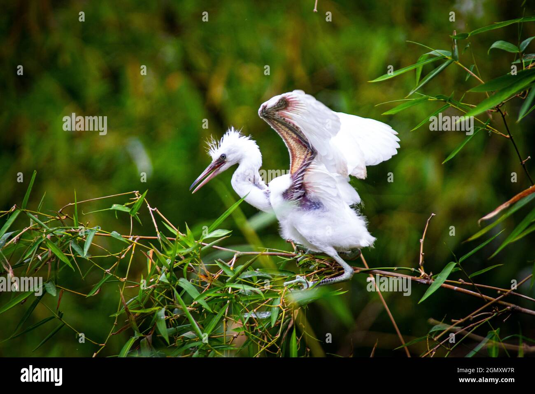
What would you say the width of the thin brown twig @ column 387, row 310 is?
Approx. 5 mm
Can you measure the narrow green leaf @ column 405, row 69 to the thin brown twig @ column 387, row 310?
Approx. 322 mm
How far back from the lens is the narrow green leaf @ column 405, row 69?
Approx. 921 mm
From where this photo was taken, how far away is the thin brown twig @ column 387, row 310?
Approx. 1008 mm
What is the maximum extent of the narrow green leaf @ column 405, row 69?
Approx. 98 mm
